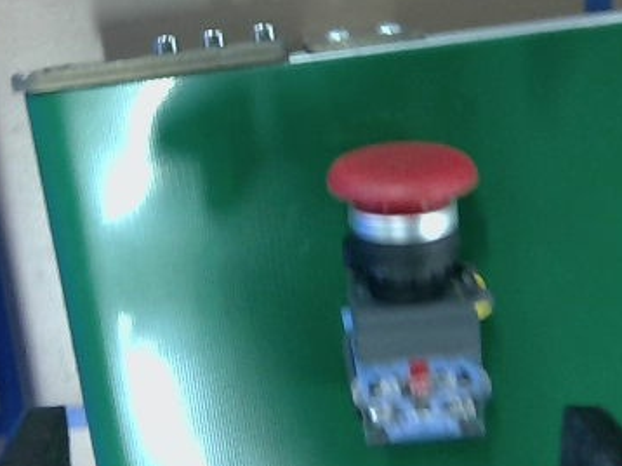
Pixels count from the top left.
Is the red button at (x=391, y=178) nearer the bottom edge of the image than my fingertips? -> No.
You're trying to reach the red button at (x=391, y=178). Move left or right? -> Looks like right.
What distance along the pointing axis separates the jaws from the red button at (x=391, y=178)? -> 2.7 in forward.
